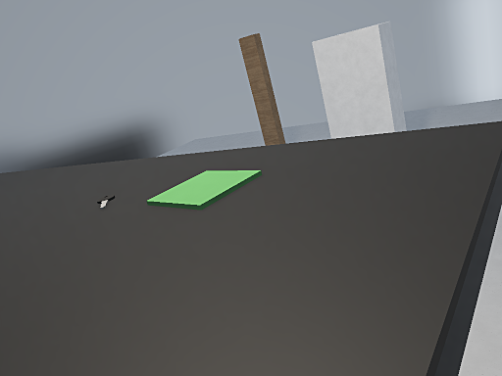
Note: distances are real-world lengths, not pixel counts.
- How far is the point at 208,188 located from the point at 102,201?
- 15 centimetres
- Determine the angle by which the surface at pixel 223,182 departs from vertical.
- 90 deg
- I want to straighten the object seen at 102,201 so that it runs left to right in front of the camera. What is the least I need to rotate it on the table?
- 78 deg
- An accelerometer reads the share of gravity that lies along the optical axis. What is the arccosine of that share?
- 73 deg
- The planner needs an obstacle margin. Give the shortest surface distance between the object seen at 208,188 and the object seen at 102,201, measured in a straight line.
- 6 centimetres
